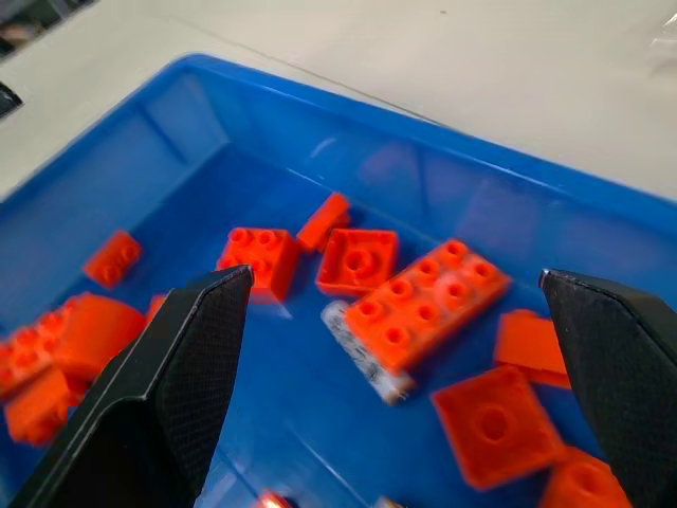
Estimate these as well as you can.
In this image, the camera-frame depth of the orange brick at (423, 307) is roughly 15.6 cm.
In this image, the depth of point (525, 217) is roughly 14.5 cm.
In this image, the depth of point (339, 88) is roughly 27.8 cm.
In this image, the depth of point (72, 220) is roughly 23.5 cm.
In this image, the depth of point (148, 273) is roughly 23.6 cm.
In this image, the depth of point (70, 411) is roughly 18.7 cm.
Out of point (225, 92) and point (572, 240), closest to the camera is point (572, 240).
